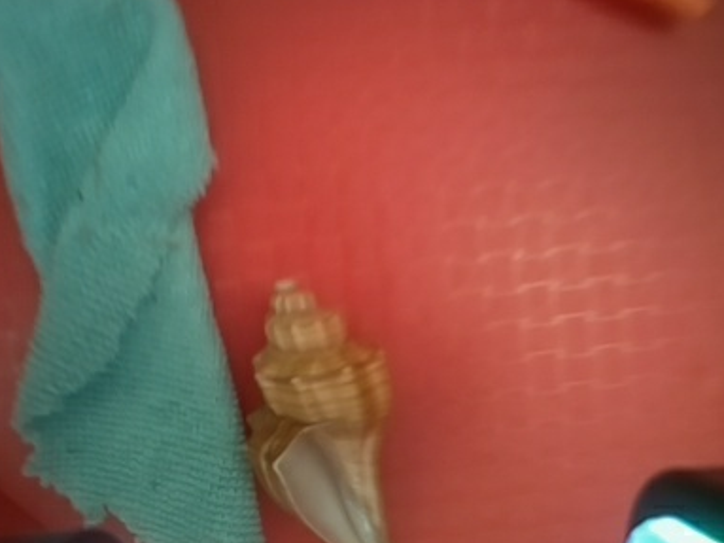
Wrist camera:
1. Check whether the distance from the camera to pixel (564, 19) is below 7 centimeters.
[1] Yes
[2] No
2
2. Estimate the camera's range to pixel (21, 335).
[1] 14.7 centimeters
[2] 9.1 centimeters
1
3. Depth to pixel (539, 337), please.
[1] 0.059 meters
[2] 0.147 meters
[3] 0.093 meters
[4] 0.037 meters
2
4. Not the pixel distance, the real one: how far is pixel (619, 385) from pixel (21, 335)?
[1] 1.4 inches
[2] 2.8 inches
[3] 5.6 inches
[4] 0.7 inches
3
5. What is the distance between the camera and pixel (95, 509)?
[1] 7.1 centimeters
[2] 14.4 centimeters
2
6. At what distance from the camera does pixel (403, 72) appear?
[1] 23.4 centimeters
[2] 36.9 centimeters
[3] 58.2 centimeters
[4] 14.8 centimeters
4
